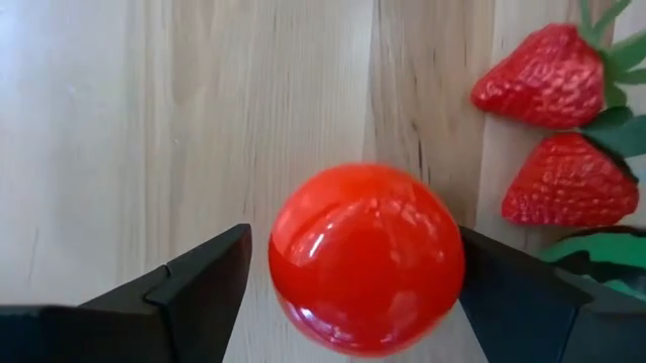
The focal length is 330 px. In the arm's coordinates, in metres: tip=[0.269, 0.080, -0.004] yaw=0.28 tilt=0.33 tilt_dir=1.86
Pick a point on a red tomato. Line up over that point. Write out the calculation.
Red tomato: pixel (365, 258)
Spot straight below the gripper: (355, 241)
Gap right in the picture ~ 0.000 m
Gap up in the picture ~ 0.001 m
Picture right, in the arm's axes = (cos(yaw), sin(yaw)) = (cos(0.28), sin(0.28)) = (0.961, 0.276)
Picture up, in the arm's axes = (-sin(yaw), cos(yaw)) = (-0.276, 0.961)
Move = gap right * picture right + gap up * picture up = 0.000 * (0.961, 0.276) + 0.001 * (-0.276, 0.961) = (0.000, 0.001) m
New position = tip + move = (0.269, 0.080) + (0.000, 0.001) = (0.269, 0.081) m
Distance to move = sqrt(0.000**2 + 0.001**2) = 0.001 m
Lined up before the move (within 0.02 m)? 0.001 < 0.02, so yes
